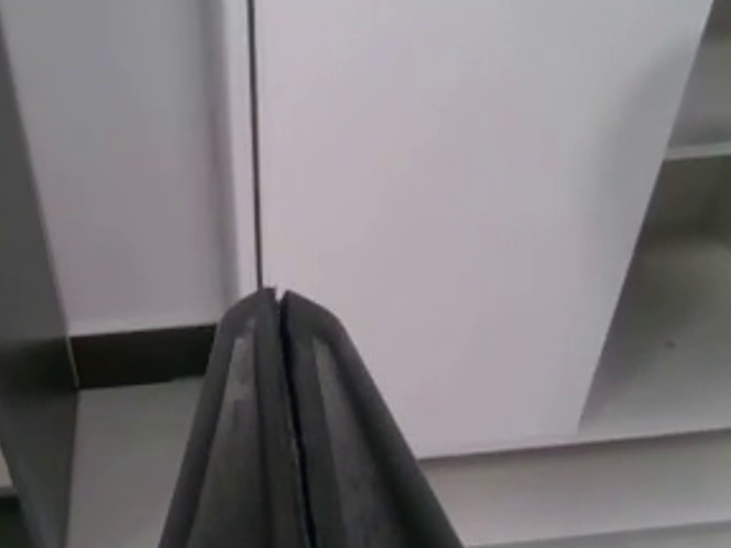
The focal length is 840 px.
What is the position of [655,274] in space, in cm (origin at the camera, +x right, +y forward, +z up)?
(26.6, 84.6, -0.3)

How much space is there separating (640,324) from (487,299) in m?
0.259

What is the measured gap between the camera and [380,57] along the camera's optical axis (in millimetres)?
473

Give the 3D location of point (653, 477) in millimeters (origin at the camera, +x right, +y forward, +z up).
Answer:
(257, 802, -188)

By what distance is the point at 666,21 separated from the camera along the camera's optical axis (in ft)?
1.649

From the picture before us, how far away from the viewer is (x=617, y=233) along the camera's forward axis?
579 millimetres

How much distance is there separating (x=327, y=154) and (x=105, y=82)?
0.298 meters

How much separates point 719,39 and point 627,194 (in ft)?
0.879

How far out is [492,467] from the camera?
0.790m

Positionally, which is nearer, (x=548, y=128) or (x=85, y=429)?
(x=548, y=128)

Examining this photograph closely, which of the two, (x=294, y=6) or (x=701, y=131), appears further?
(x=701, y=131)

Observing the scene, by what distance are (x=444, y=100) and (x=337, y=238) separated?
0.103 meters

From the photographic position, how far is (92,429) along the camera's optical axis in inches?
32.44

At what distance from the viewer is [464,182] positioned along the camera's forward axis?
53.2cm

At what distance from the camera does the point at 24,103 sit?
0.698 metres

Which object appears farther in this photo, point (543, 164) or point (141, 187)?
point (141, 187)

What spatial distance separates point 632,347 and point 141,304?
468mm

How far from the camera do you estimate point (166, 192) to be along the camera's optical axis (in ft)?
2.556

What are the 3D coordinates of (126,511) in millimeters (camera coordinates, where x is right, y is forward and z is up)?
(-226, 751, -224)

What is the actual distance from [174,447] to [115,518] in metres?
0.102

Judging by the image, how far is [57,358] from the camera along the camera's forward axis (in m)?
0.767
